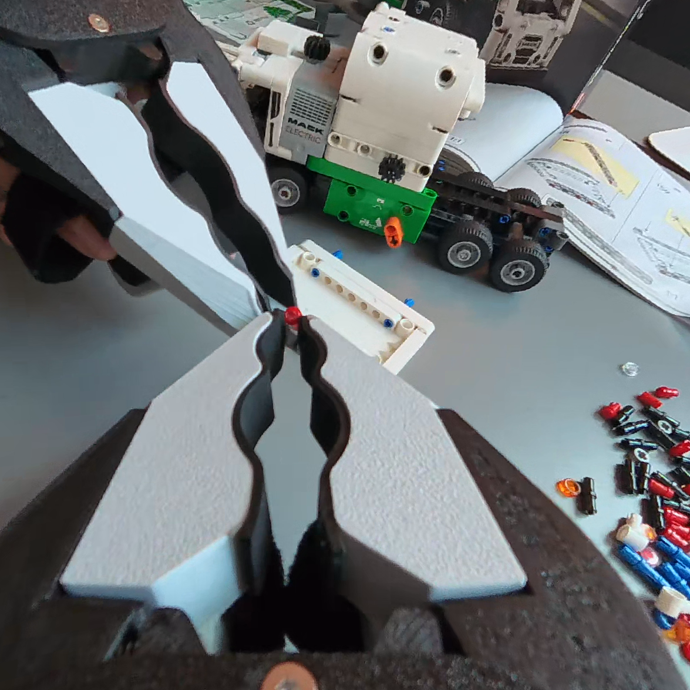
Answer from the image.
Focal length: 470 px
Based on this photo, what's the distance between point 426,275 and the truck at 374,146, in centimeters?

7.9 centimeters

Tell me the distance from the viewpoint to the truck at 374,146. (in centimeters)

24.5 centimeters

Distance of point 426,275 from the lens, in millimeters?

287 millimeters

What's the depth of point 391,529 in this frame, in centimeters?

7.1 centimeters

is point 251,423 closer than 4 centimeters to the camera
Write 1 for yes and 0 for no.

0

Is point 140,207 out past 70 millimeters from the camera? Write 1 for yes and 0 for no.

1

